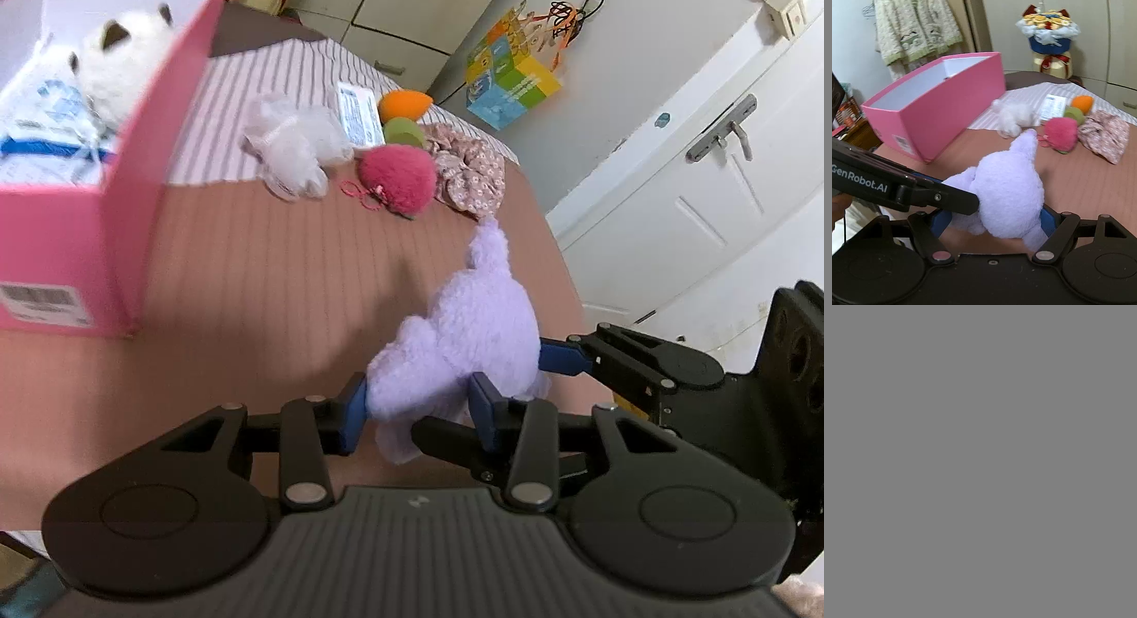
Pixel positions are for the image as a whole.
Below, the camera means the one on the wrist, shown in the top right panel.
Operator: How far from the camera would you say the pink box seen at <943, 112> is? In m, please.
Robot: 0.288 m
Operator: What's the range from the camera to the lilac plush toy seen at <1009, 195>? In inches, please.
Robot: 4.6 in
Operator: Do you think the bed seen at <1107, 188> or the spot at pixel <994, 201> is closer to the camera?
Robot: The spot at pixel <994, 201>
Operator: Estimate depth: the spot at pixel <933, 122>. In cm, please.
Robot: 27.6 cm
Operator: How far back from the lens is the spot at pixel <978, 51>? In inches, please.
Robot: 45.0 in
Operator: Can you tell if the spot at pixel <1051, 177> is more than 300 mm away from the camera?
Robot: Nope
